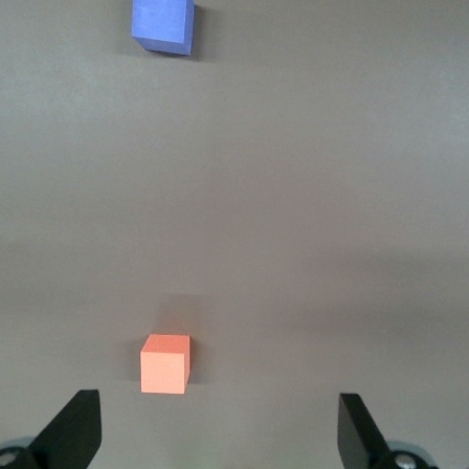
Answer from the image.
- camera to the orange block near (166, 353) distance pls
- 56.4 centimeters
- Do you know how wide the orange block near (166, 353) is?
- 6.8 centimeters
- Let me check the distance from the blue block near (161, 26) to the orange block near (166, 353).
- 41.2 centimeters
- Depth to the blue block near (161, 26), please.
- 45.9 centimeters
